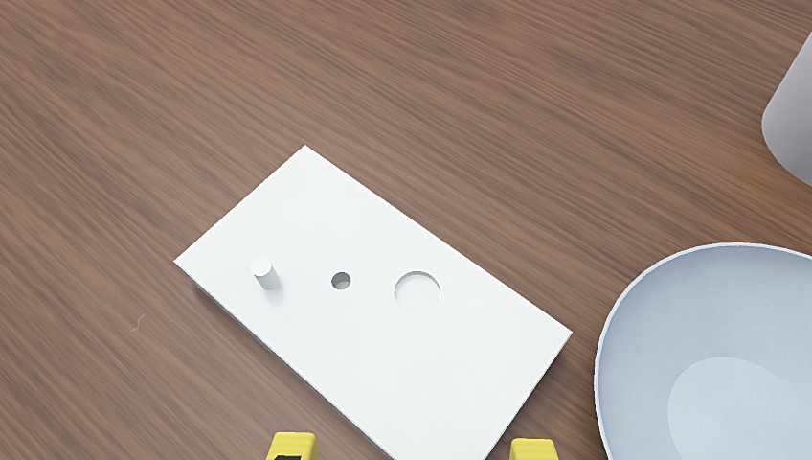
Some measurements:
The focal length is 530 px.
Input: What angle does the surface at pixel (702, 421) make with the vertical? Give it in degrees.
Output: 90°.
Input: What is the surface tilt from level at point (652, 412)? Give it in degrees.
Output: 30°.
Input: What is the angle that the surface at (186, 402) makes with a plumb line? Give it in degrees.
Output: 90°.
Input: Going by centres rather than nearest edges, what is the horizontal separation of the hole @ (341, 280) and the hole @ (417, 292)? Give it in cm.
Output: 2.6 cm.
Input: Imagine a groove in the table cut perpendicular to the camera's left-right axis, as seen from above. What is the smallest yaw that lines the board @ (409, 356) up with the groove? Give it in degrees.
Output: 49°.
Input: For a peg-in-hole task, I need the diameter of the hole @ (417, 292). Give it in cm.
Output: 1.5 cm.
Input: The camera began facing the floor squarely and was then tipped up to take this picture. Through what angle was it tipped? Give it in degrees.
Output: 29°.
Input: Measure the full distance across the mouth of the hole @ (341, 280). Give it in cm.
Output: 0.7 cm.
